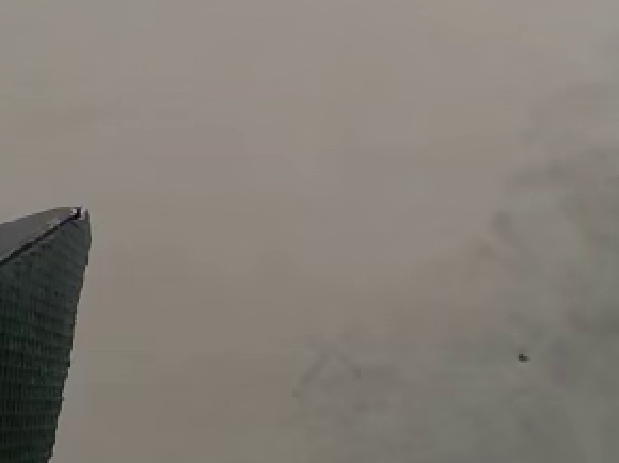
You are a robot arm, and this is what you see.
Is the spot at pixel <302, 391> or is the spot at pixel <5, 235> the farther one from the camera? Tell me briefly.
The spot at pixel <302, 391> is further.

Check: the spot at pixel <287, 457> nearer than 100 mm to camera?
nope

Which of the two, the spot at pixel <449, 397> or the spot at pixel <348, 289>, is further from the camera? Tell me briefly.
My answer is the spot at pixel <348, 289>.

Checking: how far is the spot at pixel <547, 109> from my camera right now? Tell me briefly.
That's 319 mm.

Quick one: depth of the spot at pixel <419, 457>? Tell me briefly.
Depth: 188 mm.

